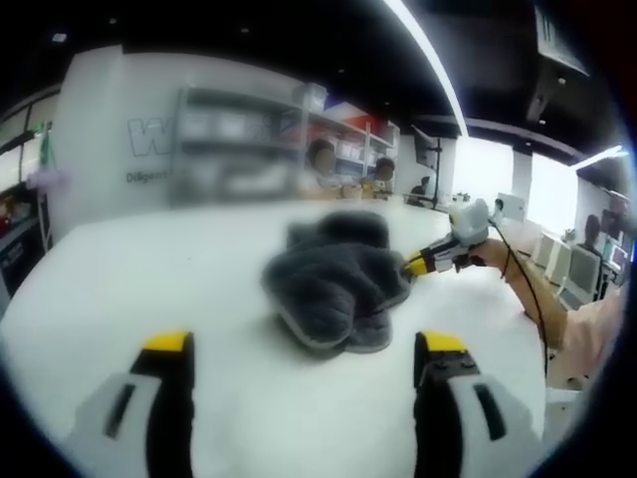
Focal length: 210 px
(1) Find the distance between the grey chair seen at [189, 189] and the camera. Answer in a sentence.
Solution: The depth is 1239 mm.
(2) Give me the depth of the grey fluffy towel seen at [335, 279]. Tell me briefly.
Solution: Estimated at 220 mm.
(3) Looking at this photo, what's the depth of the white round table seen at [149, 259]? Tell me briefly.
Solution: 341 mm from the camera.
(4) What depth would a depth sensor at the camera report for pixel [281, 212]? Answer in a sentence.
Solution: Pixel [281, 212] sits about 885 mm away.
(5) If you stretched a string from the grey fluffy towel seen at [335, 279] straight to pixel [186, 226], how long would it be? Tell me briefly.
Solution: About 565 mm apart.
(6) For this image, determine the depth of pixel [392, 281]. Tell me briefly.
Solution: About 266 mm.
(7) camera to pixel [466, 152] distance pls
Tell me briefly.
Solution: Approximately 4098 mm.
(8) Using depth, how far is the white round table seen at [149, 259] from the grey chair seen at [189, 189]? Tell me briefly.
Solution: approx 1099 mm
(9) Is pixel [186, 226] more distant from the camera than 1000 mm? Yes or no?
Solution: no
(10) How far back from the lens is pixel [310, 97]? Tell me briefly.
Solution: Somewhere near 2369 mm.
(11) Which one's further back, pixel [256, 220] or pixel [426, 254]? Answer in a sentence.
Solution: Pixel [256, 220] is the more distant one.
